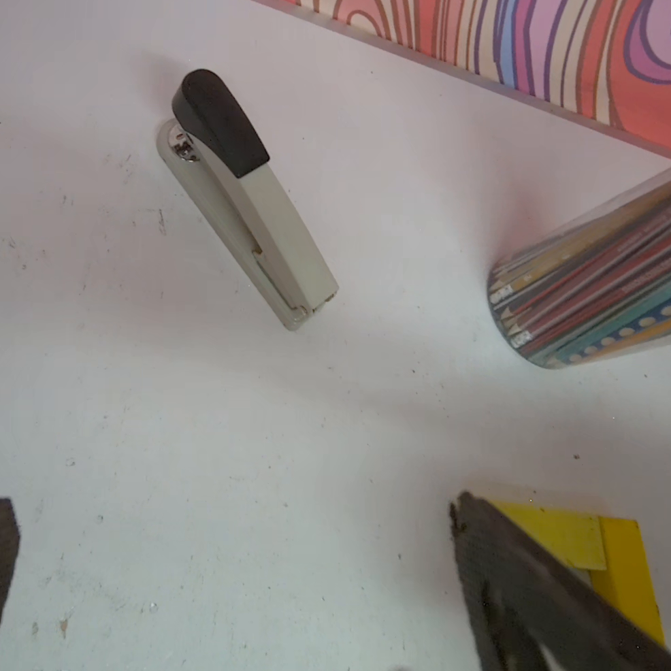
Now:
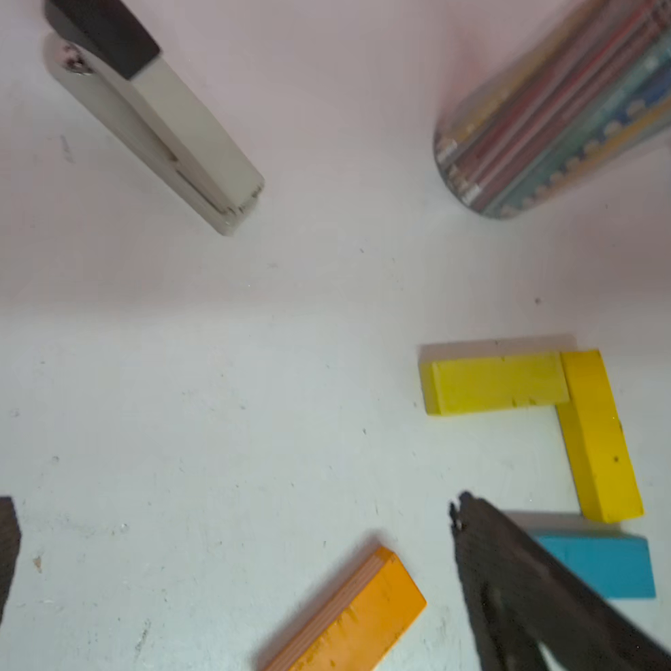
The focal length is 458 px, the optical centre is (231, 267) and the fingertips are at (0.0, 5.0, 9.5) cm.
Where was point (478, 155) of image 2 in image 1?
[532, 304]
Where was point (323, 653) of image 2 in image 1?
out of view
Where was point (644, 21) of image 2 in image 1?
out of view
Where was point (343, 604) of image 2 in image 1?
out of view
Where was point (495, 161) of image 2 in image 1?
[549, 314]
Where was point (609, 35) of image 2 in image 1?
out of view
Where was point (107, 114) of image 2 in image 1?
[203, 199]
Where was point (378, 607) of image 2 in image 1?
out of view
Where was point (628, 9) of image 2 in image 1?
out of view
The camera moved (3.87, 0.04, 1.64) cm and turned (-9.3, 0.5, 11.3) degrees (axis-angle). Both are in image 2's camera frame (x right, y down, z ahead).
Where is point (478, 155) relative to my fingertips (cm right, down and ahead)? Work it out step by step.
In image 1: (532, 304)
Lens distortion: small
Corrected for the turn = (532, 304) rotated by (9.3, -0.5, -11.3) degrees = (524, 170)
Shift in x = 524 - 478 = 46 px
Pixels from centre = 524 - 231 = 293 px
Depth = (focal length * move right - pixels from centre * move ahead) / shift = (458 * 3.87 - 293 * 1.64) / 46 = (1772.46 - 480.52) / 46 = 1291.94 / 46 = 28.1 cm
Right of the camera ~ 15.2 cm
Down from the camera ~ -6.4 cm
From the fingertips = (right, down, depth) - fingertips = (15.2, -6.4, 28.1) - (0.0, 5.0, 9.5) = (15.2, -11.4, 18.6) cm
Would the fingertips close on that exact spot? no
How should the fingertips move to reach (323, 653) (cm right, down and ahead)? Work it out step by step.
In image 1: out of view, so can't triangulate
Estimated depth ~ 21.1 cm
Right of the camera ~ 4.2 cm
Down from the camera ~ 16.7 cm
From the fingertips = (right, down, depth) - fingertips = (4.2, 16.7, 21.1) - (0.0, 5.0, 9.5) = (4.2, 11.7, 11.6) cm
Would the fingertips close on that exact spot? no
